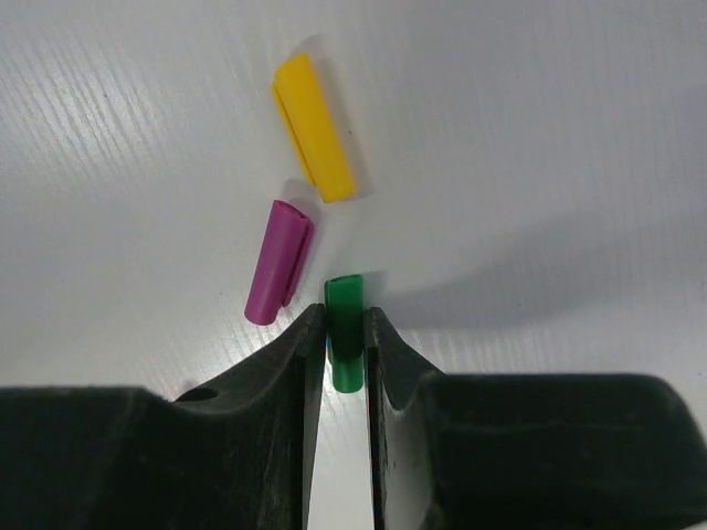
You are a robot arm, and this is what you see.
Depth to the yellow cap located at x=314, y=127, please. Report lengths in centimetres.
12.5 cm
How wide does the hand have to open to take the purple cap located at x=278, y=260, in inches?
0.6 in
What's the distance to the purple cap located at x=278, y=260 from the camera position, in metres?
0.138 m
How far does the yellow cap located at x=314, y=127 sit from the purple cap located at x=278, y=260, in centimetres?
4.2 cm
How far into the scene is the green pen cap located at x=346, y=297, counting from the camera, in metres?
0.144 m
